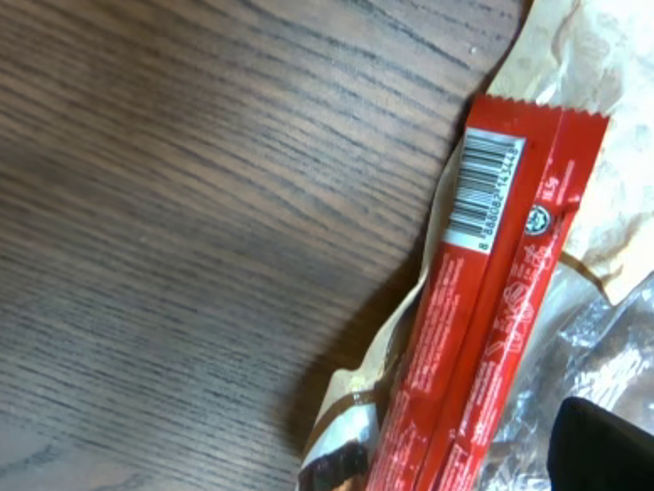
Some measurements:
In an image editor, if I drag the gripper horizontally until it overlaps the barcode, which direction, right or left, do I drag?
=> right
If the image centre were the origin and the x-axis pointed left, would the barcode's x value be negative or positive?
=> negative
